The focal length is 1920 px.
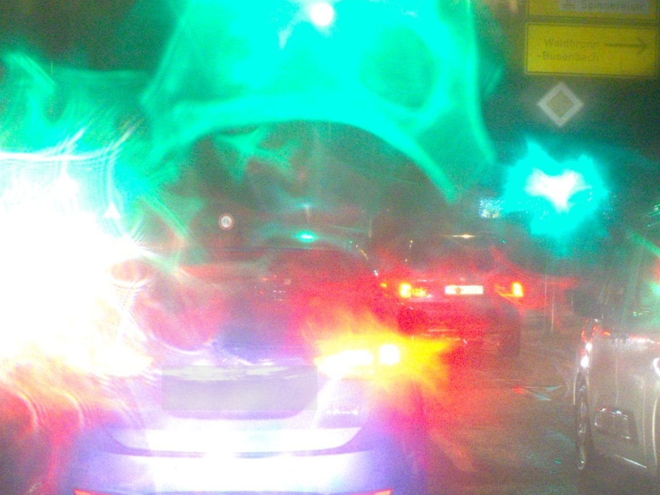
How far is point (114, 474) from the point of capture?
26.0ft

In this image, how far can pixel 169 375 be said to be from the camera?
7.93 m

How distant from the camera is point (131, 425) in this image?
26.0 ft

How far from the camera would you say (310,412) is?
312 inches

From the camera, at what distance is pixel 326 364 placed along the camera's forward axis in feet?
26.1

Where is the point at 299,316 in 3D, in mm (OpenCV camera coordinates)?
(-126, 284, 7980)

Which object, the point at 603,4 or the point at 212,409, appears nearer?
the point at 212,409

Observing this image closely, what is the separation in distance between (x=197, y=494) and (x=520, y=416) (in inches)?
54.1

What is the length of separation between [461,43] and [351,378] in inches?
988

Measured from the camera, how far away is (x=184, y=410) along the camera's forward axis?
7.92 metres

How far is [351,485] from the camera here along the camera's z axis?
7898mm

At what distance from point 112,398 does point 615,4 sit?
25666 millimetres

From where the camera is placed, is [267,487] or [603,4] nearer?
[267,487]

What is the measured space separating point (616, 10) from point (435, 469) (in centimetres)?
2544

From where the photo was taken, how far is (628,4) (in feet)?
107

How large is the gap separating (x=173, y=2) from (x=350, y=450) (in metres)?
64.6

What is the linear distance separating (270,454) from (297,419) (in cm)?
18

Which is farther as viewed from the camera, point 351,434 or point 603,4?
point 603,4

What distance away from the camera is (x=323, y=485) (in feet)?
25.8

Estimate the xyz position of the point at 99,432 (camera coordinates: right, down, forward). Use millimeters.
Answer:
(-952, 760, 7958)

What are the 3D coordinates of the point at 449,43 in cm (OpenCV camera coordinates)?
(203, -345, 3275)
